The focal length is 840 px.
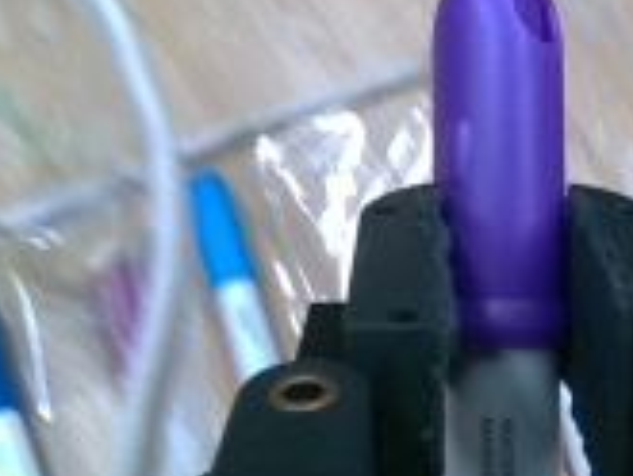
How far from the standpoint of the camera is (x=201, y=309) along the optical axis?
12.22 inches

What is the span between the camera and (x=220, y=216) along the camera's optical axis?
12.12 inches

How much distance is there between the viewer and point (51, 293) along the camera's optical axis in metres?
0.311

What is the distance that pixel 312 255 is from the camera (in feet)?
1.053

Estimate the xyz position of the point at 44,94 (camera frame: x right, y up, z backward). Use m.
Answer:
(-0.106, 0.057, -0.345)

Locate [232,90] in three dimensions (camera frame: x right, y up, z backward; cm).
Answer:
(-3.4, 6.1, -35.0)

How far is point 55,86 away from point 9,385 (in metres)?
0.124

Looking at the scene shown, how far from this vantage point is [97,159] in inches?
13.16

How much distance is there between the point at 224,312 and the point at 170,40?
0.421 ft

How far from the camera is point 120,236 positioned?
320mm

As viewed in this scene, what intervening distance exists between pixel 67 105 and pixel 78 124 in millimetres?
10

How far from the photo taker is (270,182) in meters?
0.333

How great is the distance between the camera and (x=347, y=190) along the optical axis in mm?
333

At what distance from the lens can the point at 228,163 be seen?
0.336 m

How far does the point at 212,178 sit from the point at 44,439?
0.105m

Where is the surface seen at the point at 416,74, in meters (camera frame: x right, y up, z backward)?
(0.043, 0.070, -0.354)

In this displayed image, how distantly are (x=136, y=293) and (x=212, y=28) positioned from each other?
122 millimetres
